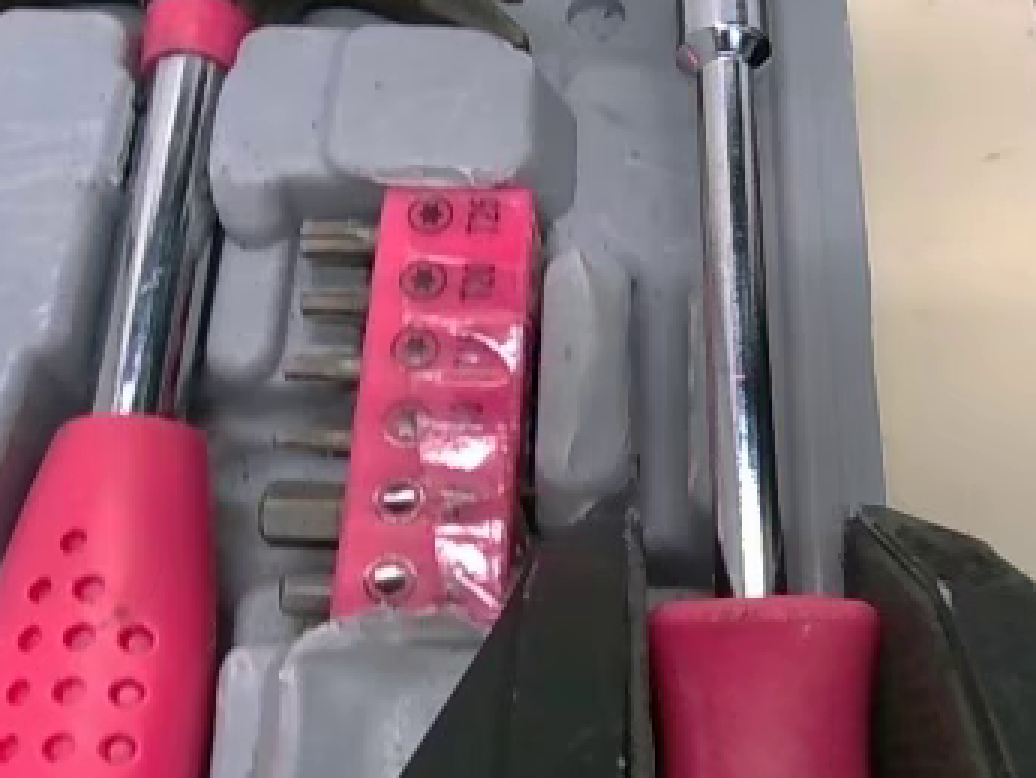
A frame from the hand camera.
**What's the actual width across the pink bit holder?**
0.6 in

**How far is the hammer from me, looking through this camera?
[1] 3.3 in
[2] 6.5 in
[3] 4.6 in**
3

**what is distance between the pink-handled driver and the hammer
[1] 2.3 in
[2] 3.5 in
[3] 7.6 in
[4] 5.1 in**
1

